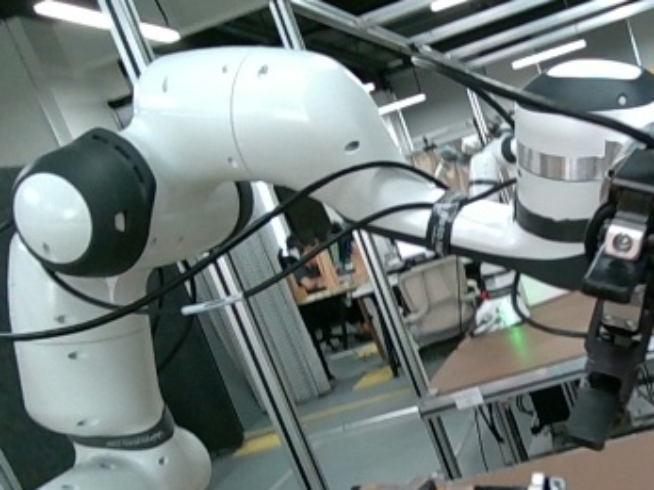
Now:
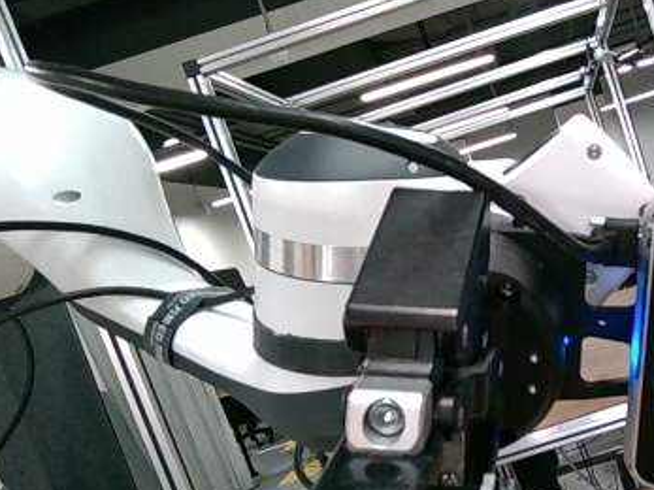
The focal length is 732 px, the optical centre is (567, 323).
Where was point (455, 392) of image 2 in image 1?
moved
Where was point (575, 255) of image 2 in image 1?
moved
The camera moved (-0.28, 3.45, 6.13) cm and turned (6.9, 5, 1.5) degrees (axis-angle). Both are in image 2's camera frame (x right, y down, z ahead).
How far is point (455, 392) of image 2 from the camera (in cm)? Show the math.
Same point in image 1: it moved, so can't triangulate
Depth ≈ 23.0 cm
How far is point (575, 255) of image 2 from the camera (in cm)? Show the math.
Same point in image 1: it moved, so can't triangulate
Depth ≈ 28.7 cm
